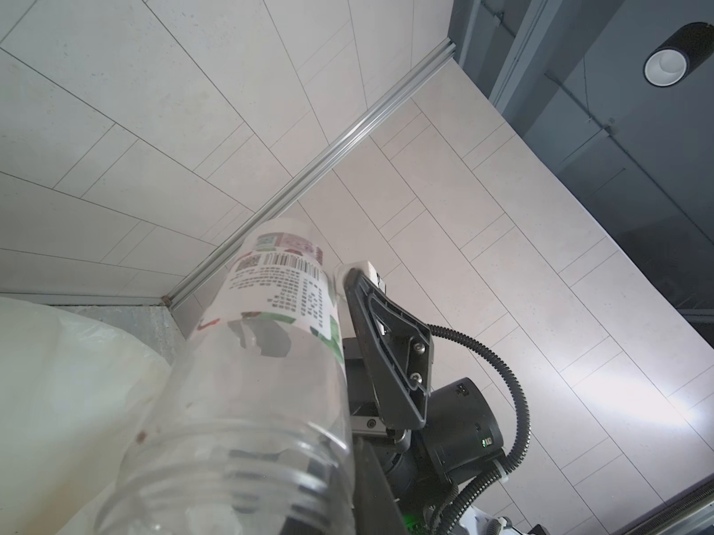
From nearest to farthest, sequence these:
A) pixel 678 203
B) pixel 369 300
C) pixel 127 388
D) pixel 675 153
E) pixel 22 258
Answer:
pixel 369 300 < pixel 127 388 < pixel 22 258 < pixel 675 153 < pixel 678 203

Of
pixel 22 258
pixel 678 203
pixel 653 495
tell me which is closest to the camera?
pixel 22 258

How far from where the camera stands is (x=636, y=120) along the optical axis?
1.475m

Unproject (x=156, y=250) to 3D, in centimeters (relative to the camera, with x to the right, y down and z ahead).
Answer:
(-42.5, -3.3, 61.5)

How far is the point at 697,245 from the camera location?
1.619 m

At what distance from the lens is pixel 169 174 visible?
0.503m

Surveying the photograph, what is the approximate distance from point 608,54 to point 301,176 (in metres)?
1.521

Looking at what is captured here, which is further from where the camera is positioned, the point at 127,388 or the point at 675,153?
the point at 675,153

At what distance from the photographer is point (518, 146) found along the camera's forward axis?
0.705m

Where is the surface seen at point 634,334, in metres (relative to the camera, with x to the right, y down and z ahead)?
(0.565, 0.130, 0.634)

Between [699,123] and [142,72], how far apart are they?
1.905 m

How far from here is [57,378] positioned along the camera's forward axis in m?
0.196

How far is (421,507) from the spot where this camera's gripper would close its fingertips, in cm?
21.2

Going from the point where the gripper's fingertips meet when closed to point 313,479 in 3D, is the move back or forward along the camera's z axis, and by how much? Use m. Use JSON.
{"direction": "back", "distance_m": 0.024}

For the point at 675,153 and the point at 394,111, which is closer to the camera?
the point at 394,111

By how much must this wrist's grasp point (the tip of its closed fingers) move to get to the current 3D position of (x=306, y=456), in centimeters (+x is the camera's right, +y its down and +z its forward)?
(-0.8, -1.0, -2.1)

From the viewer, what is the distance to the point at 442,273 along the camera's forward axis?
0.711 m

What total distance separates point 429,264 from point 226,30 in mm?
548

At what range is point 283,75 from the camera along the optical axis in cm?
50.5

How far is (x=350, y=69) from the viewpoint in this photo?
59.3 centimetres

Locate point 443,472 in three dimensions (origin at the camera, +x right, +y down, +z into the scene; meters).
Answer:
(0.070, 0.157, 0.241)

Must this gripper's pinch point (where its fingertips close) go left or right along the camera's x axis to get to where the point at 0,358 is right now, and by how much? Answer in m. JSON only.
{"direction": "left", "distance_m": 0.220}

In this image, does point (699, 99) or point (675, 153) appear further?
point (675, 153)

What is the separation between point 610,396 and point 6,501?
0.890 meters

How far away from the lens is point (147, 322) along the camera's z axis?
65.4cm

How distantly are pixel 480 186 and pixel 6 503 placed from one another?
0.813 m

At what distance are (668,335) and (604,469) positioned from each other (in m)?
0.283
